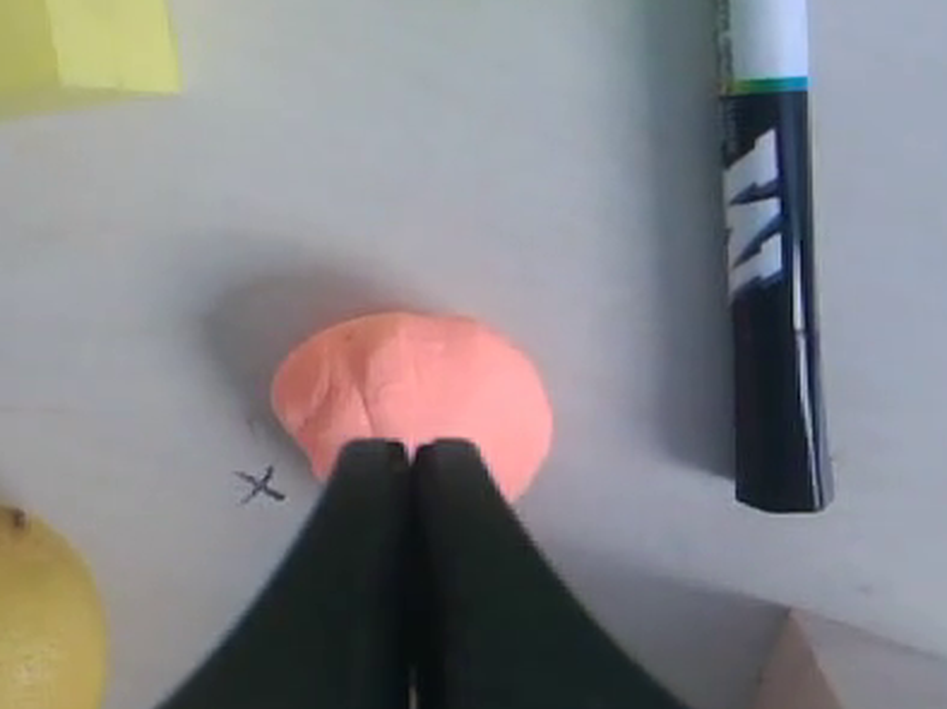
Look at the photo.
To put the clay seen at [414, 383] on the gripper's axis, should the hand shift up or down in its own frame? Move the gripper down.
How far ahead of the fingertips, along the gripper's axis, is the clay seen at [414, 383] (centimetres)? 8.0 cm from the fingertips.
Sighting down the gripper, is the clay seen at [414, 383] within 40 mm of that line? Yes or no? yes
